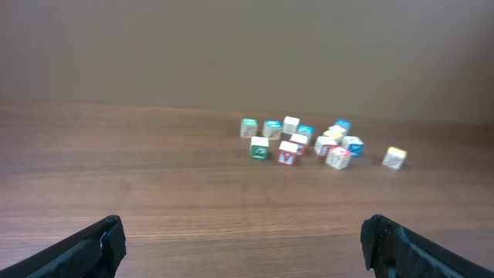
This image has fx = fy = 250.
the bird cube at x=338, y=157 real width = 4.0 centimetres
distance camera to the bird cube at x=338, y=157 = 45.5 centimetres
